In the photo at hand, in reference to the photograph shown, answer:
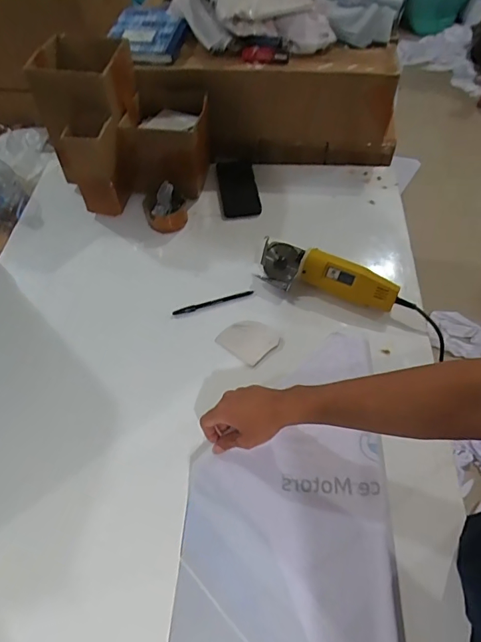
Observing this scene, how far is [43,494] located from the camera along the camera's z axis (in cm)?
62.5

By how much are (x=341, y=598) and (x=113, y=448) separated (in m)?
0.36

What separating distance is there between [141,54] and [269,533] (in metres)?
0.97

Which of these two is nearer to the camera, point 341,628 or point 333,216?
point 341,628

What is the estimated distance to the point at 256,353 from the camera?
711 mm

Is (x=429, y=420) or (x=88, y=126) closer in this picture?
(x=429, y=420)

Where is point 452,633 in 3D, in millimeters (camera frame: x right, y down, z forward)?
(240, 354, 499)

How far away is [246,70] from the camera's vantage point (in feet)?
2.99

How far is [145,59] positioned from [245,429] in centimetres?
84.2

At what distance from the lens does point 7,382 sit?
0.71 m

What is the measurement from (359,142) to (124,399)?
0.75 meters

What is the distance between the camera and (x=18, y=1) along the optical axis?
3.738ft

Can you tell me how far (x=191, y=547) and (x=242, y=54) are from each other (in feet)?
2.98

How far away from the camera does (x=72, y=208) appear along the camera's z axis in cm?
92.8

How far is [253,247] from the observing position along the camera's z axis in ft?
2.92

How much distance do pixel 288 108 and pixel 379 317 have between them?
547 mm

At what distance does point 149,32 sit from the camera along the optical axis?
0.96m

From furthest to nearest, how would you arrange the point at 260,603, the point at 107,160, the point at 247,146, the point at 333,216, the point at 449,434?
the point at 247,146 > the point at 333,216 > the point at 107,160 > the point at 260,603 > the point at 449,434

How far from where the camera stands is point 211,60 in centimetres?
93.3

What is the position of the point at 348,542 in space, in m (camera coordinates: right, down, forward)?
(0.135, 0.278, 0.552)

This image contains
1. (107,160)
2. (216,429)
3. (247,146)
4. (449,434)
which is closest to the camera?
(449,434)

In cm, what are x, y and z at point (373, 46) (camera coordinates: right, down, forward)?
(28.3, -58.7, 94.0)

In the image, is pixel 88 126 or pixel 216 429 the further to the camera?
pixel 88 126
